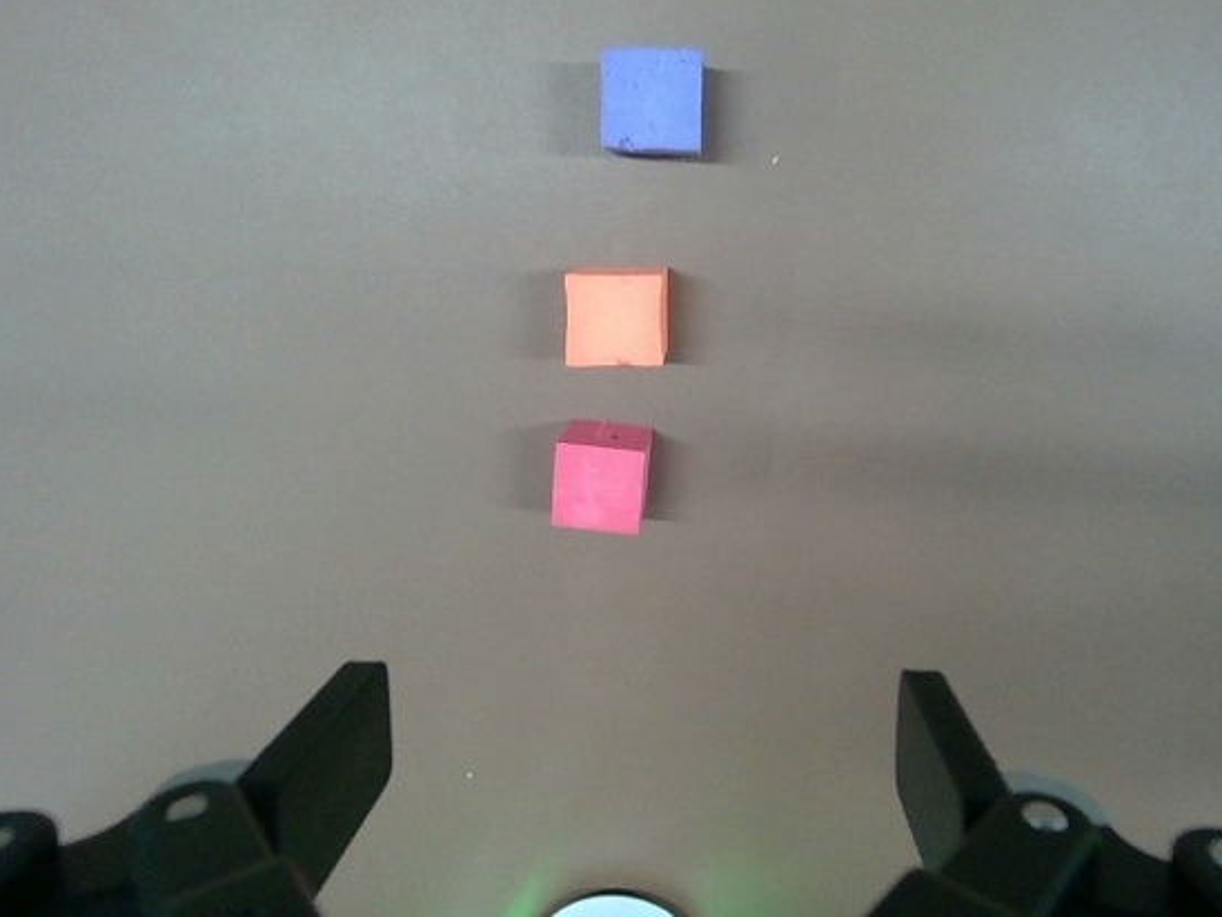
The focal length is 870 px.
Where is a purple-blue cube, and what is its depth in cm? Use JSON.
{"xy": [655, 101], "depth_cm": 52.4}
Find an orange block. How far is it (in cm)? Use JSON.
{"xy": [617, 314], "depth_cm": 55.3}
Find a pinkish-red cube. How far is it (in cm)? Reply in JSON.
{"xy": [604, 477], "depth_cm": 57.5}
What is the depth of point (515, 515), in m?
0.64
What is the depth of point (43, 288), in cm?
61.2
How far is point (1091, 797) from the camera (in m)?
0.69
